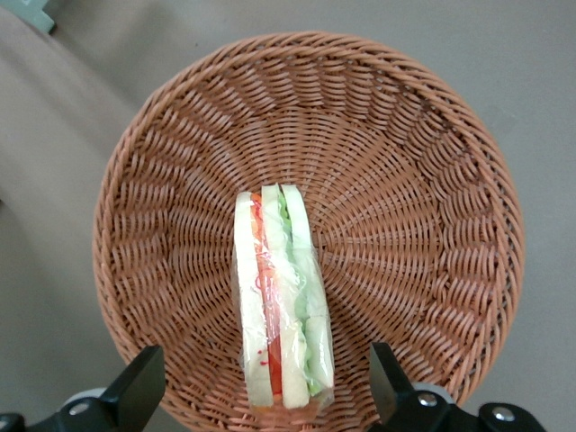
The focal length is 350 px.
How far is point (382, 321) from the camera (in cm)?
27.1
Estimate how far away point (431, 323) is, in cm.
25.9
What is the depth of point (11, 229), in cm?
32.5
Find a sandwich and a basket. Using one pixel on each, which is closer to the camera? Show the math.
Sandwich: at (281, 307), depth ≈ 19.5 cm
Basket: at (432, 180), depth ≈ 26.2 cm
Compare the depths: 19.5 < 26.2
Answer: sandwich
